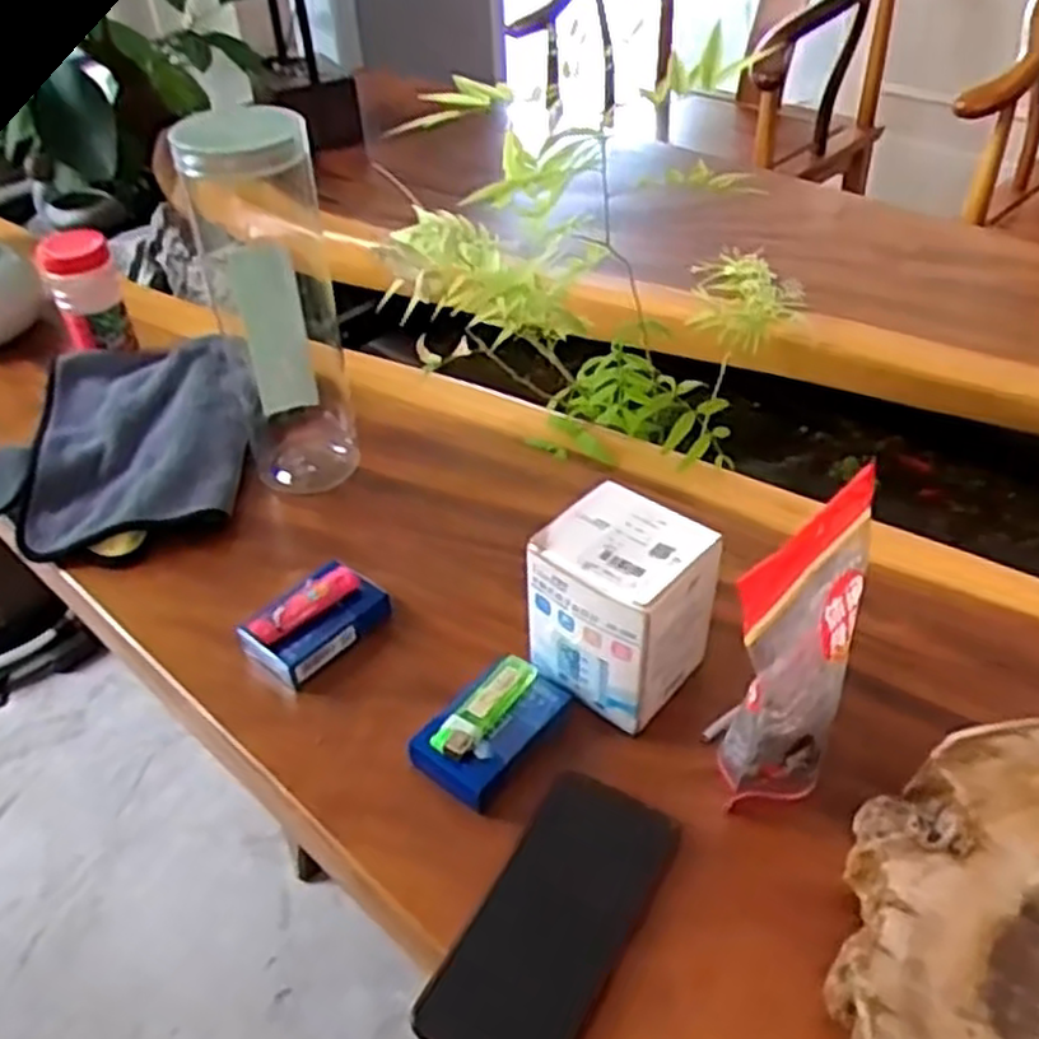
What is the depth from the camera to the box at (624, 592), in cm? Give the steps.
Opposite edges: (625, 487), (625, 732)
Real size across the line of sight ≈ 15.3 cm
Size in the image = 732 - 487 = 245 px
Focal length ≈ 940 px
Depth = focal length * real size / size in the image = 940 * 15.3 / 245 = 58.7 cm
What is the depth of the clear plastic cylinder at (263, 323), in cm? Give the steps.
Opposite edges: (233, 107), (299, 495)
Real size across the line of sight ≈ 30.8 cm
Size in the image = sqrt((299 - 233)^2 + (495 - 107)^2) = 394 px
Depth = focal length * real size / size in the image = 940 * 30.8 / 394 = 73.5 cm
